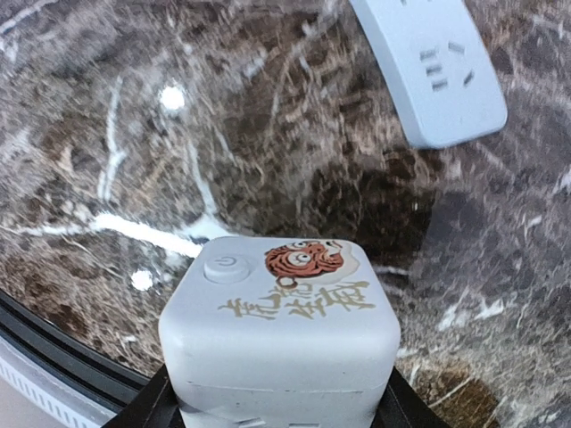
Ranking the blue-grey power strip @ (433, 62) and the white cube plug @ (281, 330) by distance from the camera, which comes out farther?
1: the white cube plug
2: the blue-grey power strip
2
Is the point at (273, 46) nearer to the point the photo was taken from than the point at (393, 49)?
1: No
2: Yes
1
What's the range from the camera to the point at (111, 168)?
1: 4.1 cm
2: 15.2 cm
3: 2.2 cm
4: 7.9 cm
2
How far is the point at (272, 103) to the white cube plug @ (281, 330)?
1: 5.4 cm
2: 10.4 cm
2
